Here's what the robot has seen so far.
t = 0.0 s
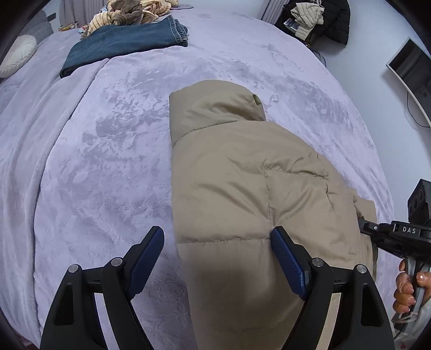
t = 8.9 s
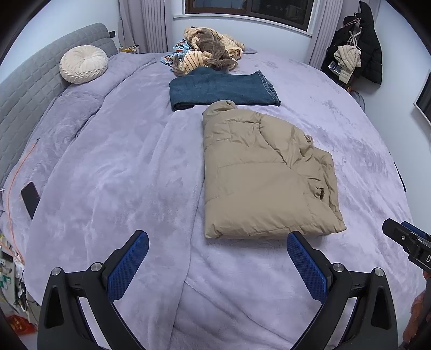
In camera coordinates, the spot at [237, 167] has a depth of 288 mm.
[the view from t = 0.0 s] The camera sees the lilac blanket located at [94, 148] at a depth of 215 mm.
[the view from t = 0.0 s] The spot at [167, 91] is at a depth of 285 mm.
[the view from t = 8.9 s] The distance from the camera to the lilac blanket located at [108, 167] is 384 mm.
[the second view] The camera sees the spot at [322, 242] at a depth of 312 mm.
